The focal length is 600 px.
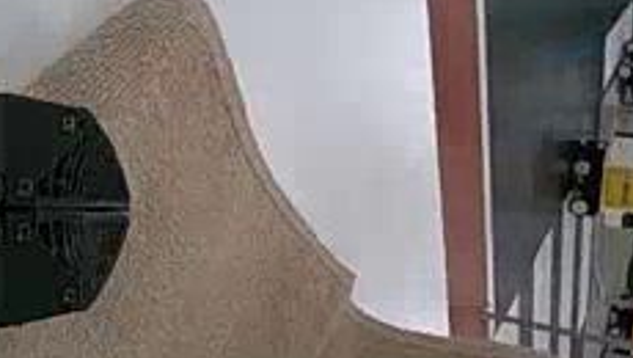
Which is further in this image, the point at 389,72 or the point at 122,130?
the point at 389,72

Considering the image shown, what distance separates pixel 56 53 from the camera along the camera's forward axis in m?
0.230

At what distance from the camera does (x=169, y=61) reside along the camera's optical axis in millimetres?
248

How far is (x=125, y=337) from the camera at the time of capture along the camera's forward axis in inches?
9.95

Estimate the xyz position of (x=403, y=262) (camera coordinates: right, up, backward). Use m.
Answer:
(0.071, -0.069, -0.486)

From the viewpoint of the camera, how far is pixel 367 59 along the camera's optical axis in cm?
40.1

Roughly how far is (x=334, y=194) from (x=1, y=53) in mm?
220

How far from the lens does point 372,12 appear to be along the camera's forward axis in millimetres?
400

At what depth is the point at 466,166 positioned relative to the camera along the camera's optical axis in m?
2.991

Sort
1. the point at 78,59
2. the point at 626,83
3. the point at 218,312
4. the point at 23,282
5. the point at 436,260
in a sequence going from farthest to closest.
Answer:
the point at 626,83 > the point at 436,260 > the point at 218,312 > the point at 78,59 > the point at 23,282

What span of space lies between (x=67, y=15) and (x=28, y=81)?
0.099 ft

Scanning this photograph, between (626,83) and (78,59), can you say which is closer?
(78,59)

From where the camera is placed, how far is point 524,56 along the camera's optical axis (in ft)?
11.644

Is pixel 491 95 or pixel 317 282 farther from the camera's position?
pixel 491 95

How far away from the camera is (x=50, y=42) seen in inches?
9.00

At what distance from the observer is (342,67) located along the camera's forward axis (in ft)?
1.245

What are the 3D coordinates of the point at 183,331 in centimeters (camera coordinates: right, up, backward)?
(-6.2, -7.1, -27.5)

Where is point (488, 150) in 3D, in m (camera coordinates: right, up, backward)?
(0.934, 0.154, -3.226)

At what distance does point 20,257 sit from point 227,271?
13.1 cm

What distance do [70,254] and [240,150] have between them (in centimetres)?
11.6

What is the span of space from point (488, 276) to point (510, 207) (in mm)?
511

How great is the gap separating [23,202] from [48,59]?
3.05 inches

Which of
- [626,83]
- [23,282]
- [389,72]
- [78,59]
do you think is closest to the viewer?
[23,282]
